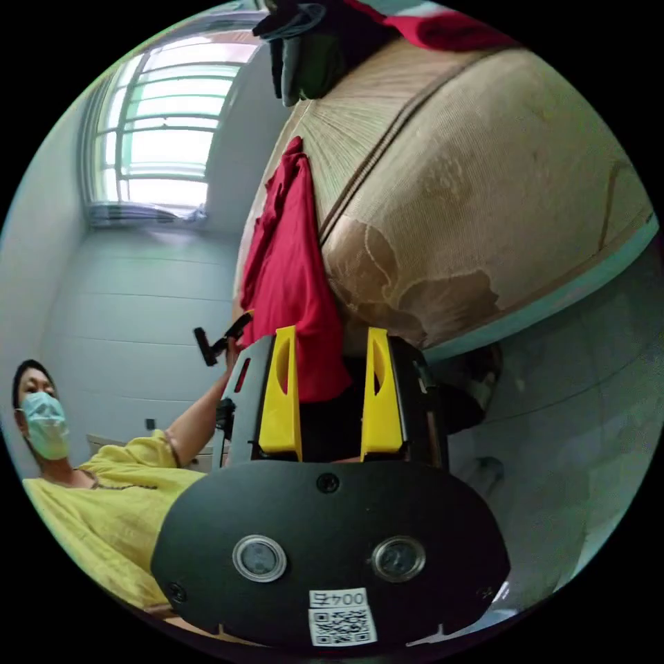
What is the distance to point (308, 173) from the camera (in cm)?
29.3

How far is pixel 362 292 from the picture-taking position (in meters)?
0.173

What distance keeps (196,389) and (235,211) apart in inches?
98.65

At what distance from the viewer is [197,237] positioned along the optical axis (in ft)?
7.637

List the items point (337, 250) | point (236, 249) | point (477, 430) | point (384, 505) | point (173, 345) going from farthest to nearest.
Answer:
point (236, 249), point (173, 345), point (477, 430), point (337, 250), point (384, 505)

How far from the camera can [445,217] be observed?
9.7cm

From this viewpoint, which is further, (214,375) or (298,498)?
(214,375)

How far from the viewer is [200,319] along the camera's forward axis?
2.052 meters

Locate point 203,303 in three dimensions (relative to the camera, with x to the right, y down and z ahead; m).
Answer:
(-1.692, -0.447, 2.126)

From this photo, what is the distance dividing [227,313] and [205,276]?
66.7 cm

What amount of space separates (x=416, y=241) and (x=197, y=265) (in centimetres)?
305.9

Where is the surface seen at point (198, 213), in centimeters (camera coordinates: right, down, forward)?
(-205.0, -187.6, 212.7)

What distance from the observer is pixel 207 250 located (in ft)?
7.755

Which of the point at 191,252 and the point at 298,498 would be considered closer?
the point at 298,498

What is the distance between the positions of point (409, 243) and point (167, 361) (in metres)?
2.524

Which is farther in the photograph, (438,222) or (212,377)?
(212,377)

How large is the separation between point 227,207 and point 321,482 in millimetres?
3304

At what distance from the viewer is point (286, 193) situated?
1.324ft

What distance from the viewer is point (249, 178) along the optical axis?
6.181 feet

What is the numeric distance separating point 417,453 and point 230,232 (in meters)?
3.564

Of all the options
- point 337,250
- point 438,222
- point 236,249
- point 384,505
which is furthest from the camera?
point 236,249

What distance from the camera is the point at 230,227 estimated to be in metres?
2.529

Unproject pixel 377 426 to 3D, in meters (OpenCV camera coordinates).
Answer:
(0.016, 0.034, 0.068)
